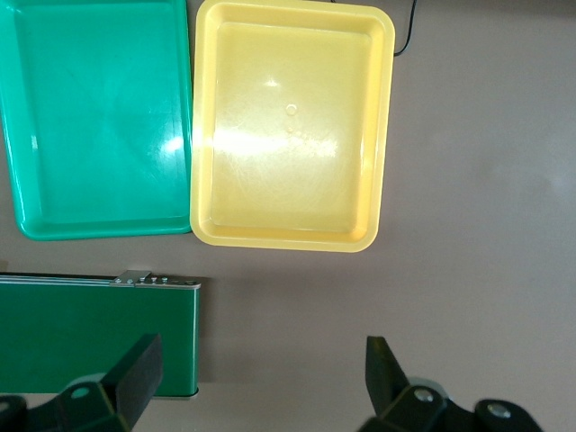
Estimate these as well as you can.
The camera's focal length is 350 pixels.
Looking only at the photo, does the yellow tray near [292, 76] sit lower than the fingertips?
no
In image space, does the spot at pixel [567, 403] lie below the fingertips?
yes
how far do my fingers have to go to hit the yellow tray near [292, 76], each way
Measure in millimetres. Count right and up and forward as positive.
[18, 221, 356]
